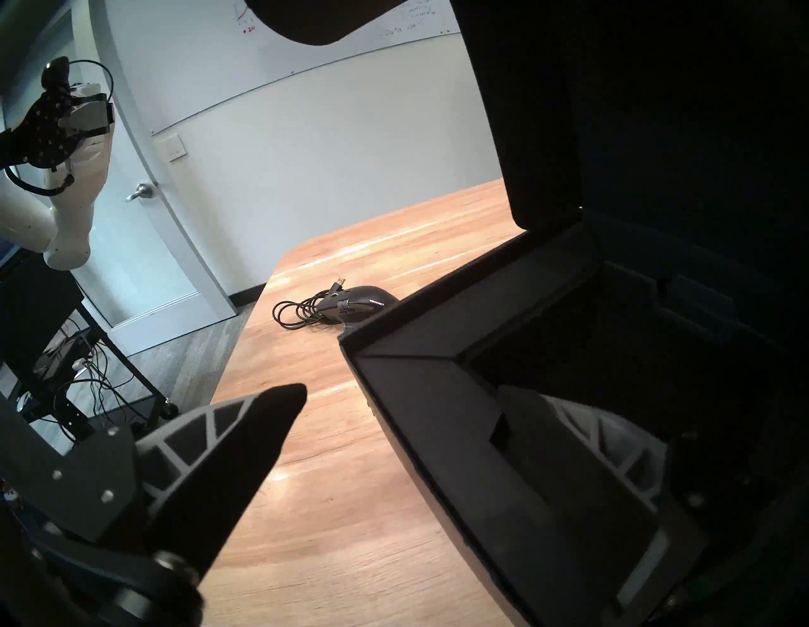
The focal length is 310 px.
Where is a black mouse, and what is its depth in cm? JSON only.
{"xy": [349, 305], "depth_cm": 39.5}
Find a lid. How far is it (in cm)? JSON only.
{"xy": [655, 116], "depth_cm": 13.1}
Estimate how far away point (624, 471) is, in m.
0.061
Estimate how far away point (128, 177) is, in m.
1.484
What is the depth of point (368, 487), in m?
0.250
